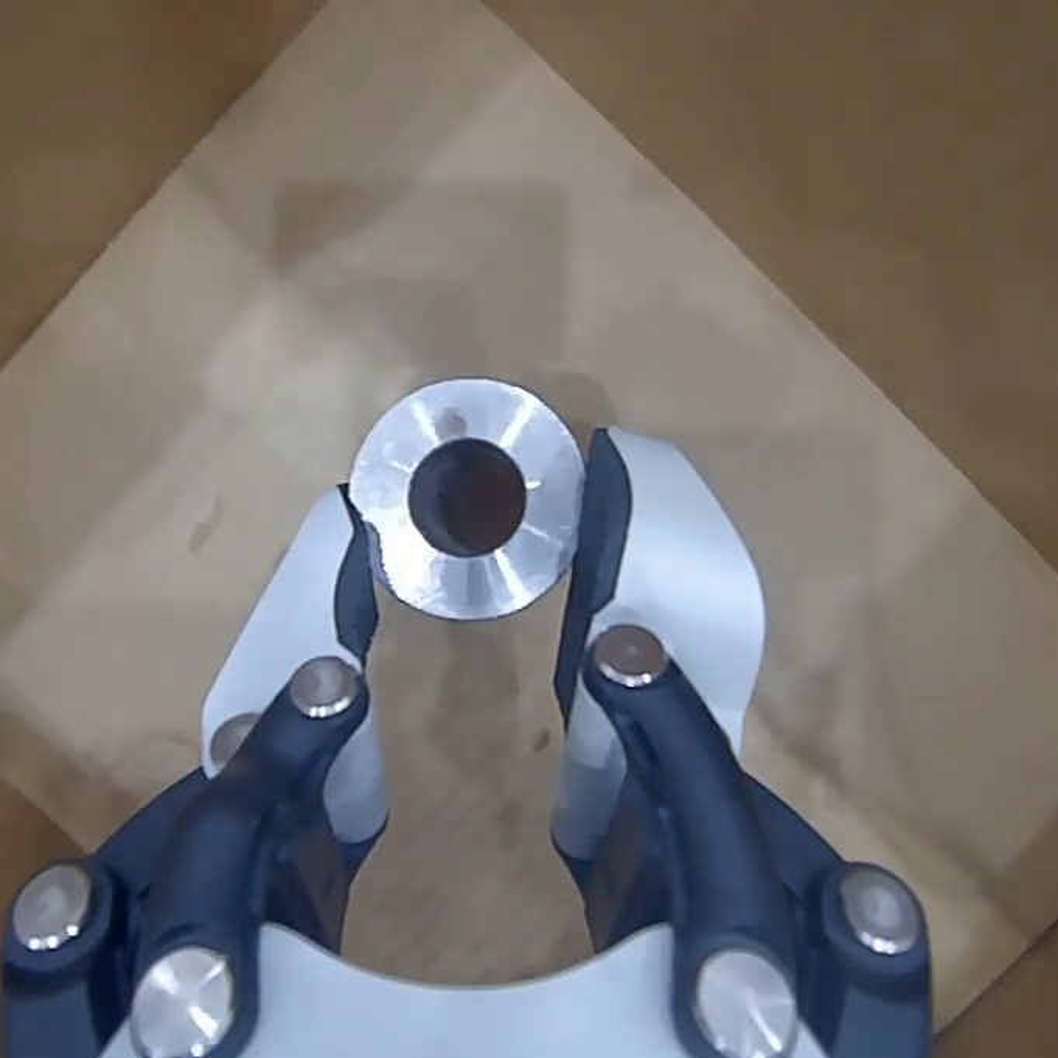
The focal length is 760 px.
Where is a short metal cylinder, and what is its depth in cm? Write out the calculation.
Pixel: (465, 519)
Edges: (466, 379), (466, 619)
Apparent span = 619 − 379 = 240 px
True span ≈ 3.5 cm
Distance = focal length × true span / apparent span = 760 × 3.5 / 240 = 11.1 cm
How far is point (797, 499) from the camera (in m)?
0.178
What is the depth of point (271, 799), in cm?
7.6
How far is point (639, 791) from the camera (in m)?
0.074
